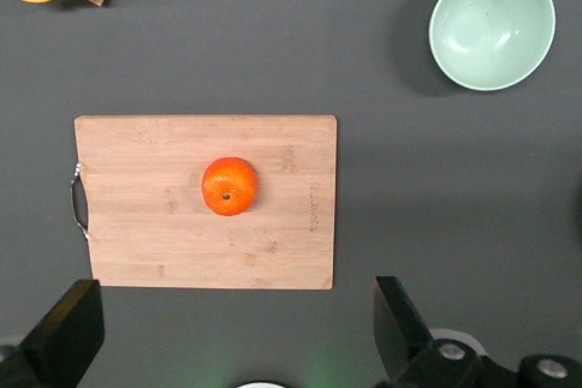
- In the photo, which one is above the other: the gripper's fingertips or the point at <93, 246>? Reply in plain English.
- In the photo, the point at <93, 246> is above the gripper's fingertips.
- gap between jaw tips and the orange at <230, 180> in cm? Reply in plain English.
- 38.2 cm in a straight line.
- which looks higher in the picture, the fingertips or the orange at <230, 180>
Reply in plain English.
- In the picture, the orange at <230, 180> appears higher than the fingertips.
